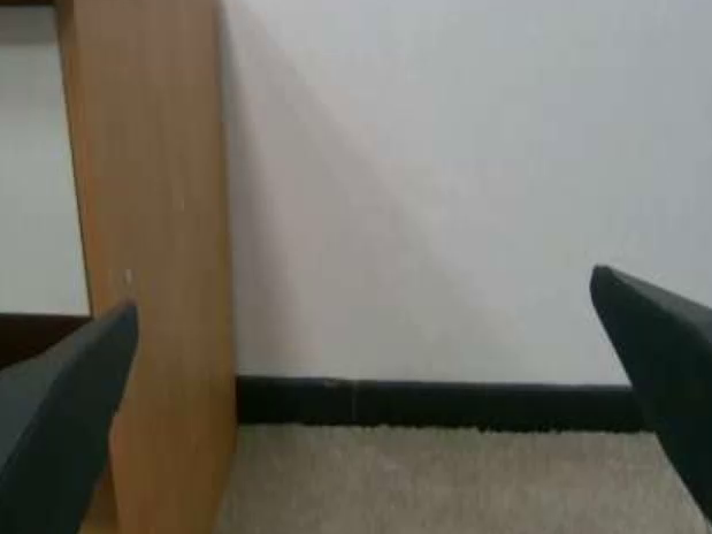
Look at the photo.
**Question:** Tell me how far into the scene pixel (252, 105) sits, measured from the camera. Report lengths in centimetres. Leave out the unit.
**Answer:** 63.9

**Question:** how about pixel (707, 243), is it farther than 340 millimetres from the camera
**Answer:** yep

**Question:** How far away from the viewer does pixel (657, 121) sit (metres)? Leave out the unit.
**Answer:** 0.621

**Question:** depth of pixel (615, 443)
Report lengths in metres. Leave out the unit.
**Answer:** 0.725

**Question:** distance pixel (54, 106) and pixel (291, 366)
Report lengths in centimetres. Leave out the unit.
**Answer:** 46.7

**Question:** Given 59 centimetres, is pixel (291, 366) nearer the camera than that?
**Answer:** nope

